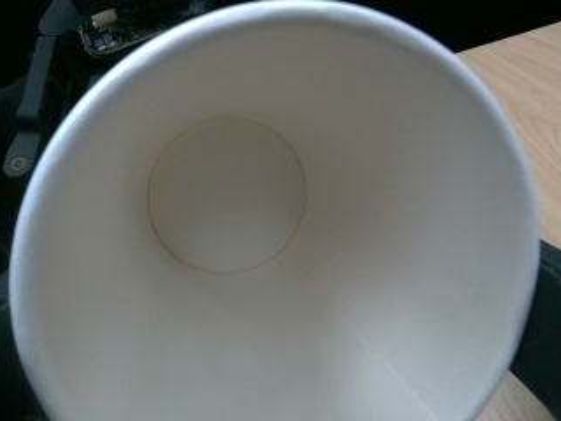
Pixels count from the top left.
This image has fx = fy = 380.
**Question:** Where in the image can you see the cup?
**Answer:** (274, 255)

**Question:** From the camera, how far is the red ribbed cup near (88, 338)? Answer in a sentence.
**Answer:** I'd need a view that shows the red ribbed cup, and this one doesn't.

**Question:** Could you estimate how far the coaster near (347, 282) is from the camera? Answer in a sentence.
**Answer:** The camera can't see the coaster from here.

